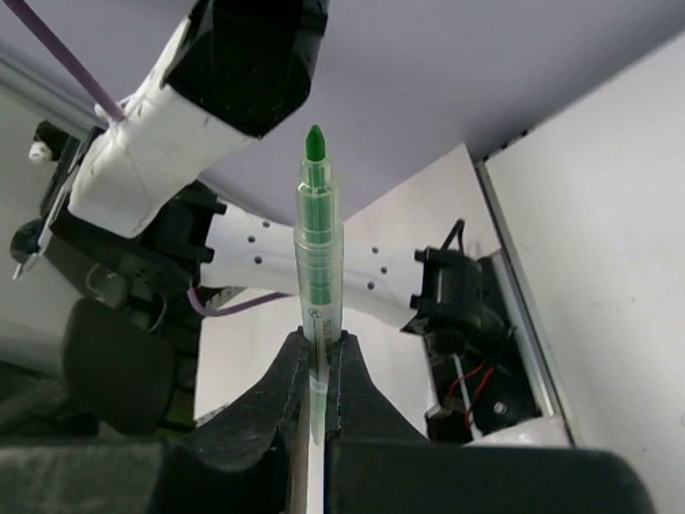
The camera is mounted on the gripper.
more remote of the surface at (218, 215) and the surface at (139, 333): The surface at (139, 333).
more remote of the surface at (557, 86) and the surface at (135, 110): The surface at (557, 86).
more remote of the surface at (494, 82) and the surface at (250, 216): The surface at (494, 82).
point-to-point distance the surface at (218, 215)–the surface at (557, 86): 48 cm.
